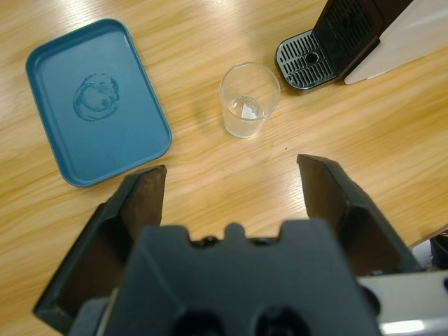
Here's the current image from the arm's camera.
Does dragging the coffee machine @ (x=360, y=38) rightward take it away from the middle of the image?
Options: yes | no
yes
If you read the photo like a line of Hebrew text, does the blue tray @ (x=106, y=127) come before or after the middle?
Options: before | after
after
